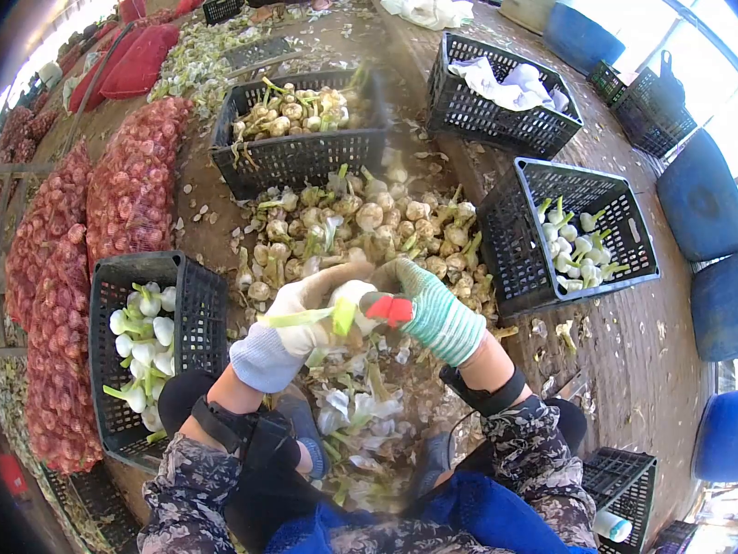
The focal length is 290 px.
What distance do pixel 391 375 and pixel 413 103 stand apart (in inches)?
37.71

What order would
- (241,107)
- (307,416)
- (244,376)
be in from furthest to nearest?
(241,107)
(307,416)
(244,376)

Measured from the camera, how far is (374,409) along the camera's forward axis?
0.591m

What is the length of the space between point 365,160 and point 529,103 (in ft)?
1.518

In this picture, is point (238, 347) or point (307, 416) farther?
point (307, 416)

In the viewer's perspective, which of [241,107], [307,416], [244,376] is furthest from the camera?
[241,107]

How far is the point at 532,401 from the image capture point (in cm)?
23.6

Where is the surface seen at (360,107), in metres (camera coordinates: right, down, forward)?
(-0.031, -0.476, 0.699)

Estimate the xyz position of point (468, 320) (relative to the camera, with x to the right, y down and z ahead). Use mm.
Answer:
(89, 40, 243)

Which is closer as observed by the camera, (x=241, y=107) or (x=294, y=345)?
(x=294, y=345)

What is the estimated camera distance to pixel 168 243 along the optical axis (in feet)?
2.240

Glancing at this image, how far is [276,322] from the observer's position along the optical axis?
0.205m

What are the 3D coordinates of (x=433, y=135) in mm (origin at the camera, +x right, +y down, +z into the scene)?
(215, -488, 876)

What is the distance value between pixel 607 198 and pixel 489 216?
421 mm

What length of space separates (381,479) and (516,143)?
3.341 feet

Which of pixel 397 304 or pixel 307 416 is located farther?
pixel 307 416

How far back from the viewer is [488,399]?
24.7 cm

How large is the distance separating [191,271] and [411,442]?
24.28 inches

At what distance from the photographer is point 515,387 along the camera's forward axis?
0.775 ft

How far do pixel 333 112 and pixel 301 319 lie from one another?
560 millimetres

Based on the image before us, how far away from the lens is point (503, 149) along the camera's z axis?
0.758 metres

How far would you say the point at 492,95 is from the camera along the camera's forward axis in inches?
20.25

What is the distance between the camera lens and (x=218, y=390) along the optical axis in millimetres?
234
